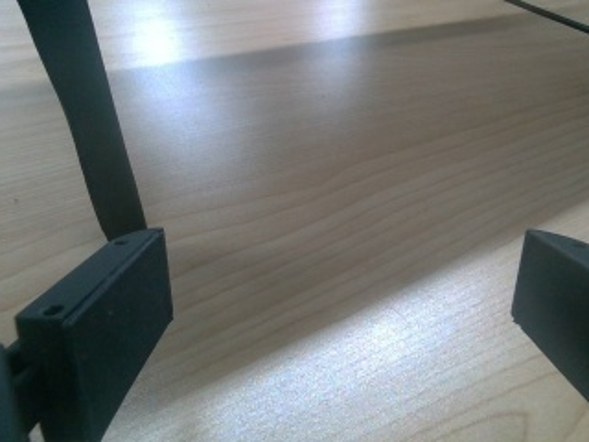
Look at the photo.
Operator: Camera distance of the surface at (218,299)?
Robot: Maybe 14.6 centimeters.
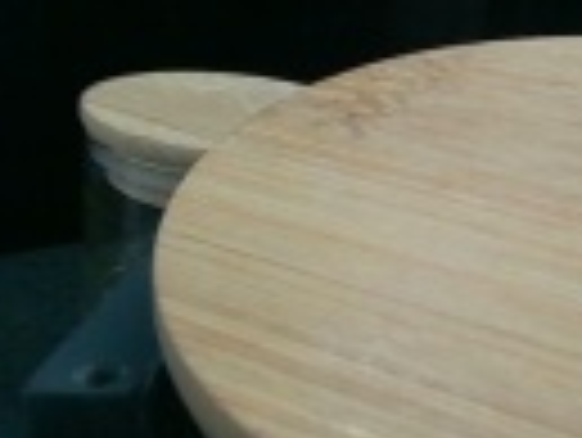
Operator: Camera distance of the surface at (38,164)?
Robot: Maybe 132.1 centimeters.
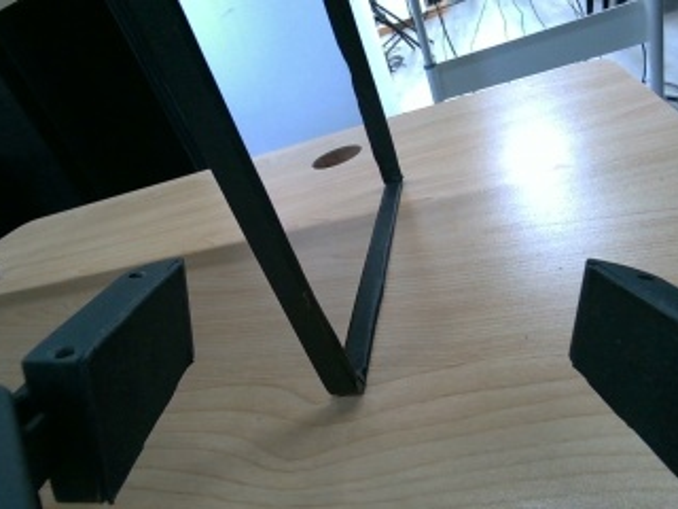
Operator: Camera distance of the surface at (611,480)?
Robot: Maybe 12.3 centimeters.
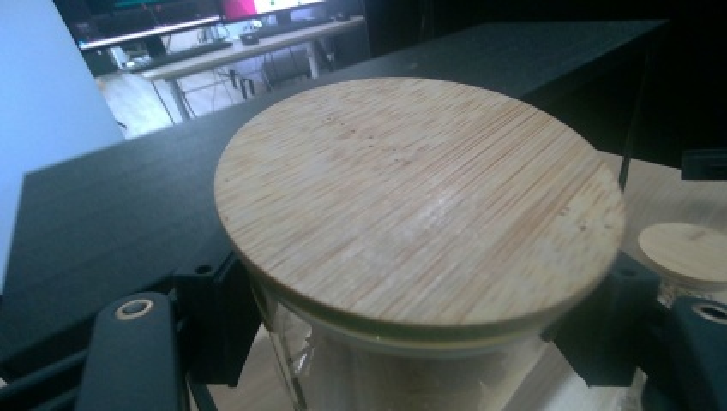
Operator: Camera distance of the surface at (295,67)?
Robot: Maybe 295.1 centimeters.
